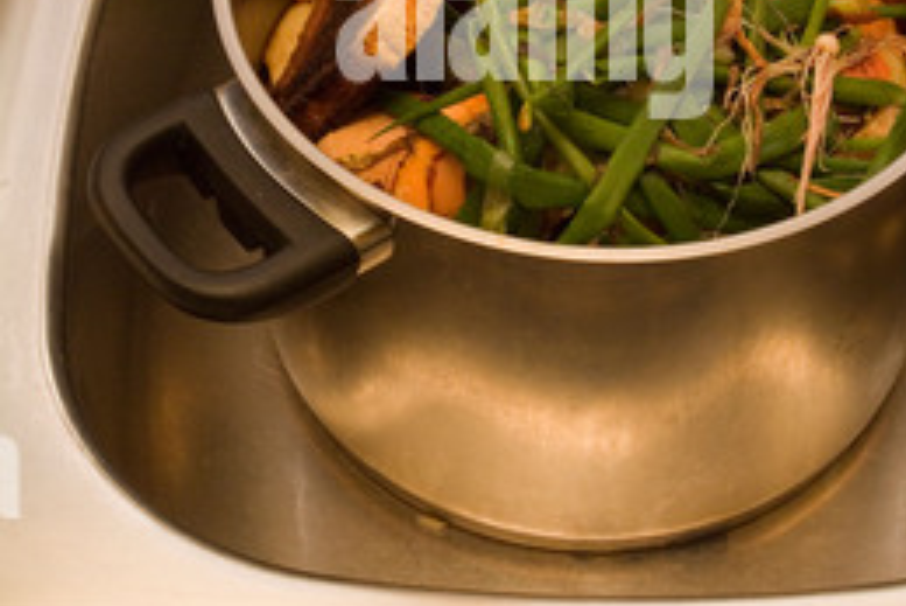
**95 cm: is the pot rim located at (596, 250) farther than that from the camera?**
no

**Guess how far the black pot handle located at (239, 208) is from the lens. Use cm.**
75.6

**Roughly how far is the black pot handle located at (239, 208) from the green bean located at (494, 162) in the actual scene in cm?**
8.0

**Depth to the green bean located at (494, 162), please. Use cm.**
78.3

